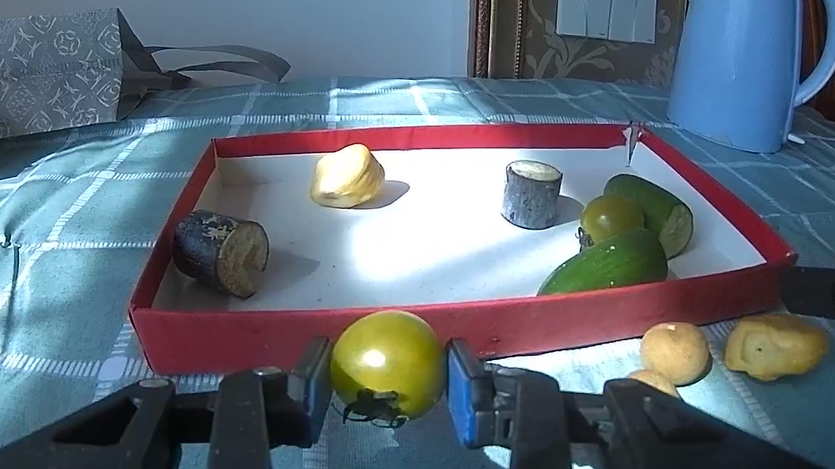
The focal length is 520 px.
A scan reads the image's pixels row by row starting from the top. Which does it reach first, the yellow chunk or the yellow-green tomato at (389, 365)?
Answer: the yellow chunk
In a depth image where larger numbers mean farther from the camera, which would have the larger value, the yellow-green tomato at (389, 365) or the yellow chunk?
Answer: the yellow chunk
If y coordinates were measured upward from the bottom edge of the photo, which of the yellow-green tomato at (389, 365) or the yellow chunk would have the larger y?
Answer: the yellow chunk
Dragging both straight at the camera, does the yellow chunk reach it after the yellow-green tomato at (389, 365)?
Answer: yes
